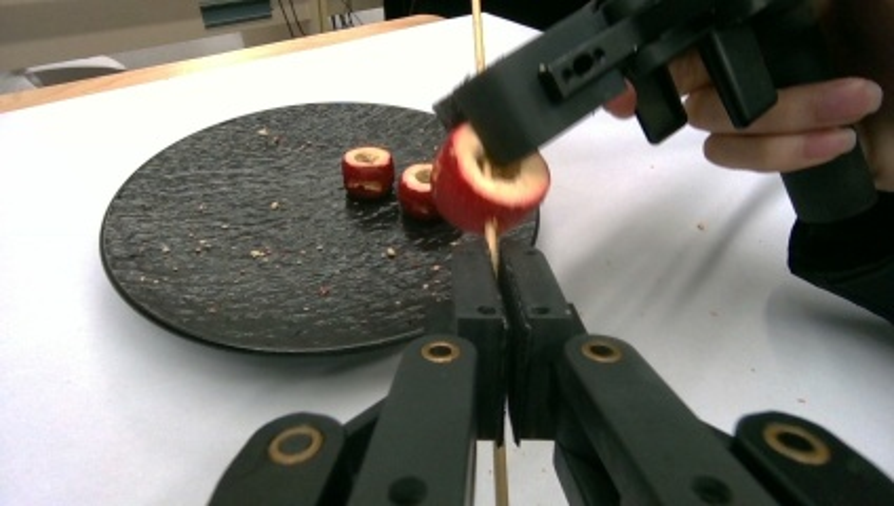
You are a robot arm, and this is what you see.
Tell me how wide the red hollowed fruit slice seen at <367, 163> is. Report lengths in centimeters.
2.7 cm
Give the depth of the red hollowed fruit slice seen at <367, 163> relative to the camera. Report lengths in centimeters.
25.1 cm
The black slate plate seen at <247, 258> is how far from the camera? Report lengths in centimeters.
20.9 cm
